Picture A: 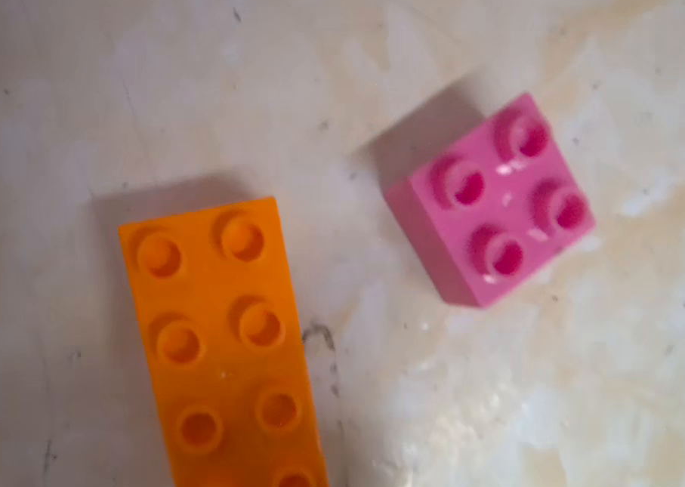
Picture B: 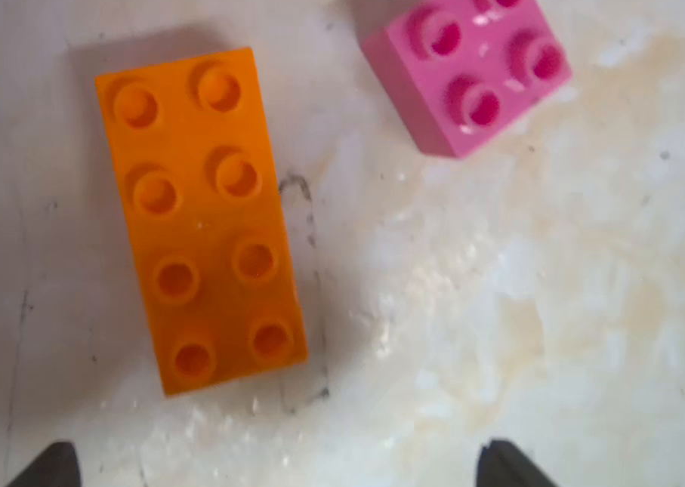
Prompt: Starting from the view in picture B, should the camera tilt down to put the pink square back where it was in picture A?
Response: No.

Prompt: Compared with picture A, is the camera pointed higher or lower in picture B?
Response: Lower.

